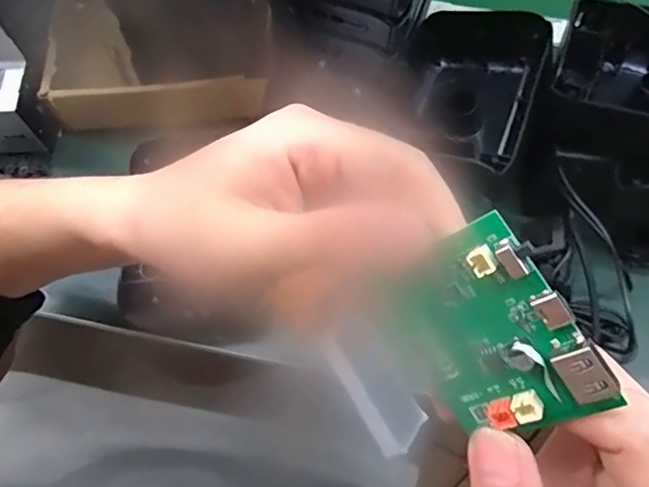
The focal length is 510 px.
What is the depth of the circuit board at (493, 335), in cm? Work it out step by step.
Opposite edges: (473, 220), (601, 413)
True size ≈ 6.4 cm
Size in pixels = √((601 - 473)² + (413 - 220)²) = 232 px
Distance = focal length · true size / size in pixels = 510 · 6.4 / 232 = 14.1 cm
